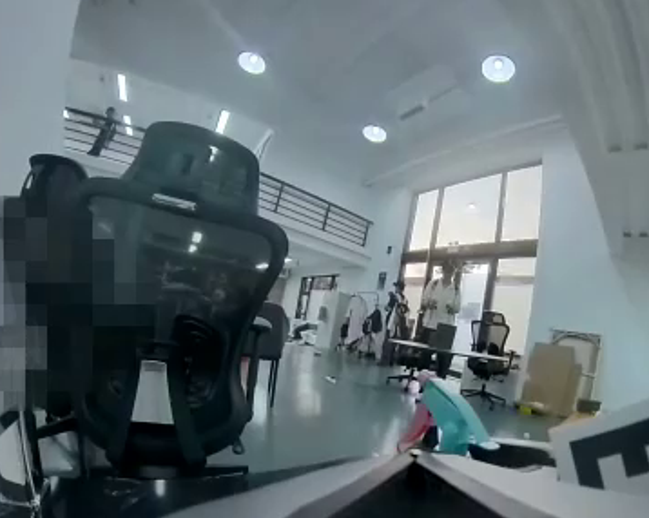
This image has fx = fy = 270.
> Depth reading at pixel 597,160 (meters)?
The camera is 1.4 m from pixel 597,160.
> From the camera's viewpoint, is pixel 579,214 closer in than pixel 334,138?
Yes
> Camera distance of pixel 533,272 (meters)?
Roughly 3.5 m from the viewpoint.
